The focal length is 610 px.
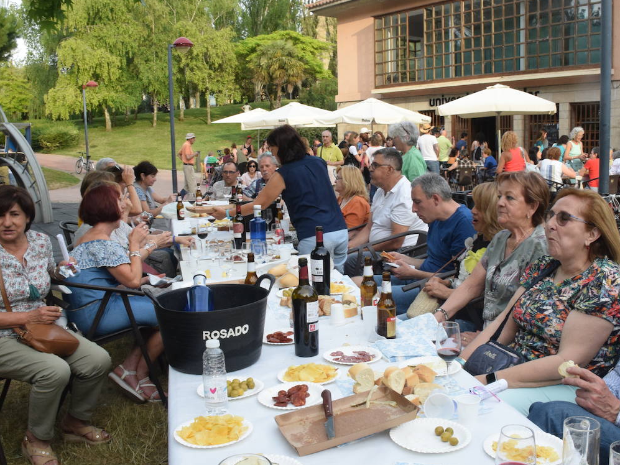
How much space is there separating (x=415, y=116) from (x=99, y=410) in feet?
46.3

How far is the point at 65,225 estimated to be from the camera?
639 centimetres

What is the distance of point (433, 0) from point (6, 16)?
13.9 m

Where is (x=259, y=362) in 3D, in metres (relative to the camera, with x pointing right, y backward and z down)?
(-0.21, -2.55, 0.54)

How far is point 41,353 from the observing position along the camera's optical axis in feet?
11.5

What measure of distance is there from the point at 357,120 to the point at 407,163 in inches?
296

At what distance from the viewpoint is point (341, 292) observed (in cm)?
357

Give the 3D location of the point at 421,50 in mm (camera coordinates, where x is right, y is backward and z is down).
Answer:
(4348, -23219, -7086)

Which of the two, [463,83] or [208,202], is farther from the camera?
[463,83]

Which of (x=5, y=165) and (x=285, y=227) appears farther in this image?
(x=5, y=165)

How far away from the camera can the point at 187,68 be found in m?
38.6

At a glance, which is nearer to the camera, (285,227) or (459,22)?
(285,227)

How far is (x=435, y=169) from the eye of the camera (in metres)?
12.7

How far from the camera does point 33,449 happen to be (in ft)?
11.7

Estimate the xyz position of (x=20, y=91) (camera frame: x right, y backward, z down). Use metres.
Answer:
(-19.99, -43.60, -9.83)

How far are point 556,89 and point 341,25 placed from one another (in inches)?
400

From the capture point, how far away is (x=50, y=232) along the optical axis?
480 inches

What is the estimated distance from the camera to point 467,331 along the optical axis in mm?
3605

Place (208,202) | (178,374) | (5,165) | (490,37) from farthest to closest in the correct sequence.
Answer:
(490,37)
(5,165)
(208,202)
(178,374)

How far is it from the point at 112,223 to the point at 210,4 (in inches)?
1545

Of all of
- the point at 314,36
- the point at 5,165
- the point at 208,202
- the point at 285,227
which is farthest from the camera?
the point at 314,36

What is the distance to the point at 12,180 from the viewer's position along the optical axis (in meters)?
15.0

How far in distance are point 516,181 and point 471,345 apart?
973mm
